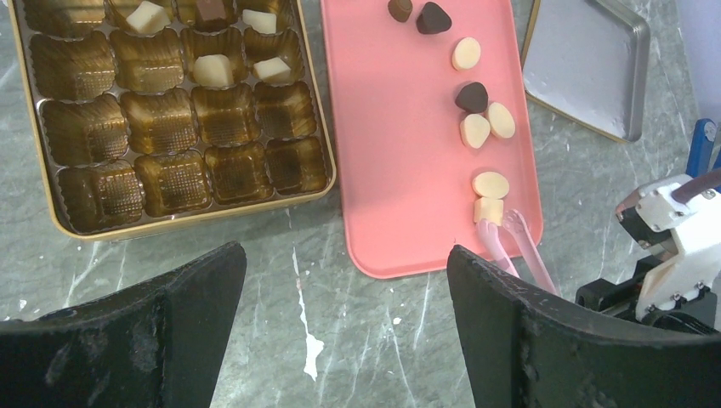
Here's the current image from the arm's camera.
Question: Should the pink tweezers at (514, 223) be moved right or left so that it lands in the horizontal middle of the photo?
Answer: left

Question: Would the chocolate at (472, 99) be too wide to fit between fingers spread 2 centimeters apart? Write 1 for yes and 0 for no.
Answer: 1

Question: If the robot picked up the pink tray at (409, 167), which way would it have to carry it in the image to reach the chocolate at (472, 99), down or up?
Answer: up

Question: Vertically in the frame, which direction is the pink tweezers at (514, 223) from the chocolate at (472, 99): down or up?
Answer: down

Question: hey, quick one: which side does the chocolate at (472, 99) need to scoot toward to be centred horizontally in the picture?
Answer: left

